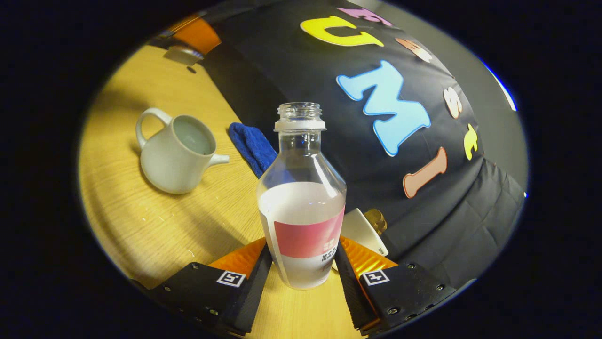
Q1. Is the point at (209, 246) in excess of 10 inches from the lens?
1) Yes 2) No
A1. 2) No

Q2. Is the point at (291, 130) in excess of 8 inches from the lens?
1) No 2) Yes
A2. 1) No

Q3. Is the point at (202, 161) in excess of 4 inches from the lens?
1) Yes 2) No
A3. 1) Yes

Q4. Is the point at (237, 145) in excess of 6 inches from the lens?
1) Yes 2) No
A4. 1) Yes

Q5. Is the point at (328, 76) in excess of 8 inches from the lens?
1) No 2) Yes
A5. 2) Yes

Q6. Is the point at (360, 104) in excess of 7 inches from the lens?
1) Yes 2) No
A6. 1) Yes

